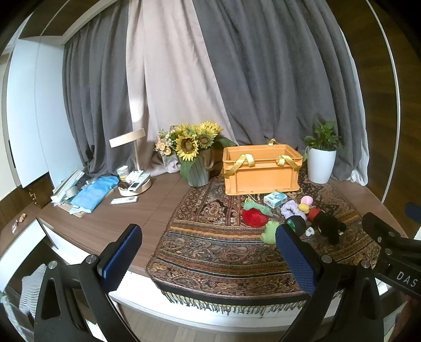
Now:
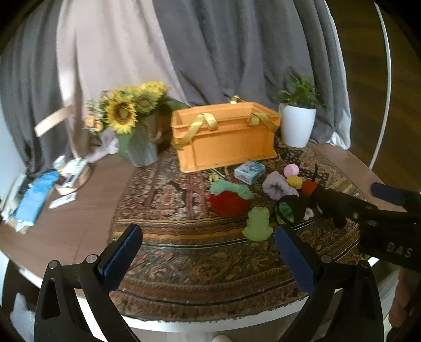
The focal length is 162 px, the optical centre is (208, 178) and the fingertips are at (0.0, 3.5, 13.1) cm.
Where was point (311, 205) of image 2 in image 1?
[313, 226]
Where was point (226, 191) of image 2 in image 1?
[253, 208]
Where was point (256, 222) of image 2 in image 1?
[270, 230]
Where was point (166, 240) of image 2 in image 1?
[208, 235]
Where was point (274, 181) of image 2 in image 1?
[288, 206]
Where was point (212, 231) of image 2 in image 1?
[240, 234]
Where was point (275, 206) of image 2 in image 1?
[285, 222]
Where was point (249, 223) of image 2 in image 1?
[265, 231]
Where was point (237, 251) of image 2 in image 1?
[254, 248]
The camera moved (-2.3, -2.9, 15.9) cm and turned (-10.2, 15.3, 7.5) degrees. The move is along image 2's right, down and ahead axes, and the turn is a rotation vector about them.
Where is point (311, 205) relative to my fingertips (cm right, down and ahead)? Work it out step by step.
In image 1: (313, 226)
Lens distortion: too large to triangulate
Estimated depth: about 28.8 cm
Right of the camera: about 21.6 cm
Down from the camera: about 5.6 cm
From the fingertips = (right, down, depth) - fingertips = (21.6, 5.6, 28.8) - (0.0, 3.5, 13.1) = (21.6, 2.1, 15.7) cm
Between the fingers? no
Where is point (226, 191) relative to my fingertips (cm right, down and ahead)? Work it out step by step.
In image 1: (253, 208)
Lens distortion: too large to triangulate
Estimated depth: about 29.0 cm
Right of the camera = (x - centre x) * depth / focal length = (226 - 208) * 29.0 / 162 = 3.2 cm
Down from the camera = (y - centre y) * depth / focal length = (191 - 178) * 29.0 / 162 = 2.3 cm
From the fingertips = (right, down, depth) - fingertips = (3.2, 2.3, 29.0) - (0.0, 3.5, 13.1) = (3.2, -1.2, 15.9) cm
Between the fingers? no
